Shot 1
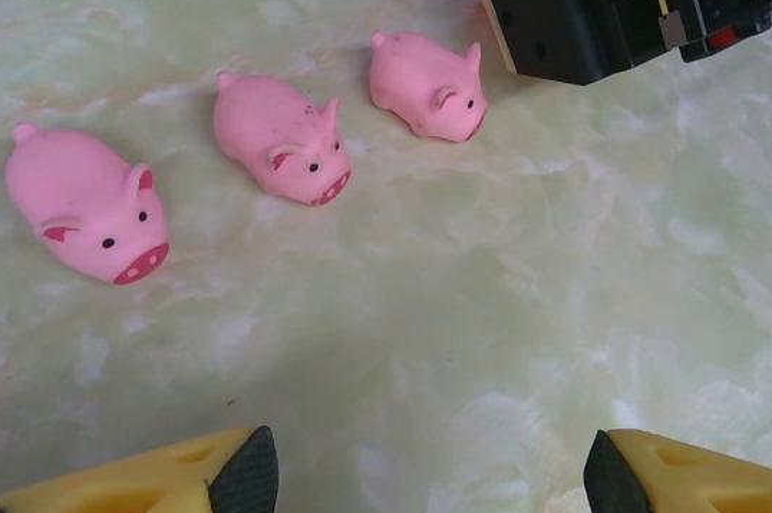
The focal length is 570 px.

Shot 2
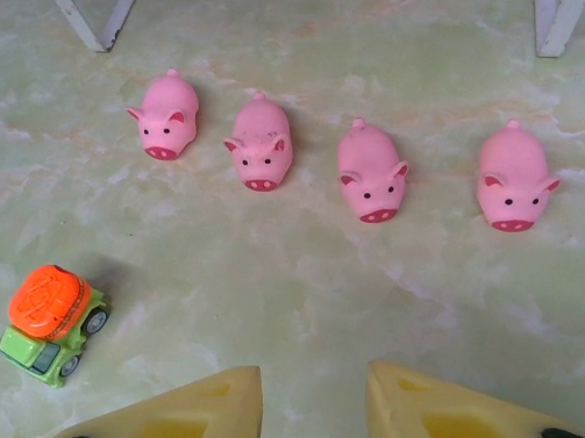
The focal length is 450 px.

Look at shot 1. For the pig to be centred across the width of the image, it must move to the right.
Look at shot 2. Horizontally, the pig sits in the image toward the right.
